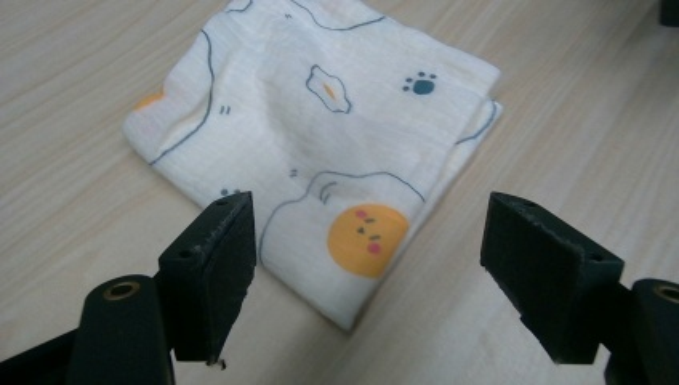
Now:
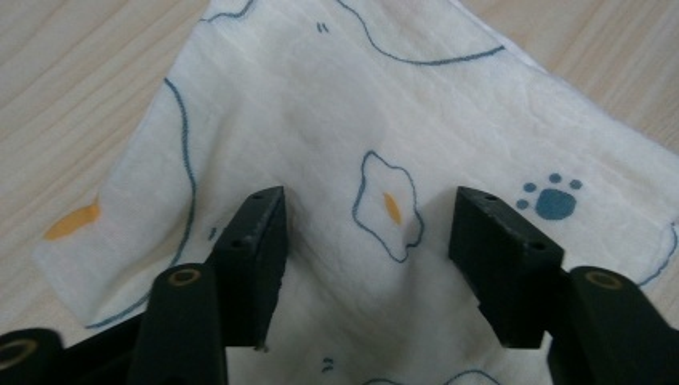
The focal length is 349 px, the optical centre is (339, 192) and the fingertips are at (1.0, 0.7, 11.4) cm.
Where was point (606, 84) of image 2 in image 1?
[459, 36]
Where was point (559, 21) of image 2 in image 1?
[432, 10]
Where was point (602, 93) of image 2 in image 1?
[458, 41]
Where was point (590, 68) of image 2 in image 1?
[450, 30]
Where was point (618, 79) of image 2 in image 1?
[467, 34]
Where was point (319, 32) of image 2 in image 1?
[286, 18]
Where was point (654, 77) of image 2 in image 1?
[487, 33]
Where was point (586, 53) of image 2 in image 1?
[447, 23]
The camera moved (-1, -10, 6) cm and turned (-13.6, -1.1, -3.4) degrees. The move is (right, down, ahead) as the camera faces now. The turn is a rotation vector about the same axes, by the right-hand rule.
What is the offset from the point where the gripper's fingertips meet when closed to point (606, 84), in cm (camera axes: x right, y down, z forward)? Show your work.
Match in image 1: (459, 36)
Lens distortion: small
With the camera's turn undone = (459, 36) rotated by (13.6, 1.1, 3.4) degrees = (499, -70)
Shift in y = -70 - 84 = -154 px
Pixels from centre = -70 - 192 = -262 px
Depth = (focal length · move down - pixels from centre · move ahead) / shift = (349 · (-10) - (-262) · 6) / (-154) = (-3490 - (-1572)) / (-154) = -1918 / (-154) = 12.5 cm
Right of the camera = (x - centre x) · depth / focal length = (606 - 339) · 12.5 / 349 = 9.6 cm
Down from the camera = (y - centre y) · depth / focal length = (84 - 192) · 12.5 / 349 = -3.9 cm
Offset = (right, down, depth) - fingertips = (9.6, -3.9, 12.5) - (1.0, 0.7, 11.4) = (8.6, -4.6, 1.1) cm
Would the fingertips close on that exact spot? no
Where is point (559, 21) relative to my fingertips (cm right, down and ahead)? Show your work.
Match in image 1: (432, 10)
Lens distortion: small
With the camera's turn undone = (432, 10) rotated by (13.6, 1.1, 3.4) degrees = (472, -107)
Shift in y = -107 - 21 = -128 px
Pixels from centre = -107 - 192 = -299 px
Depth = (focal length · move down - pixels from centre · move ahead) / shift = (349 · (-10) - (-299) · 6) / (-128) = (-3490 - (-1794)) / (-128) = -1696 / (-128) = 13.2 cm
Right of the camera = (x - centre x) · depth / focal length = (559 - 339) · 13.2 / 349 = 8.3 cm
Down from the camera = (y - centre y) · depth / focal length = (21 - 192) · 13.2 / 349 = -6.5 cm
Offset = (right, down, depth) - fingertips = (8.3, -6.5, 13.2) - (1.0, 0.7, 11.4) = (7.3, -7.2, 1.8) cm
Would the fingertips close on that exact spot? no
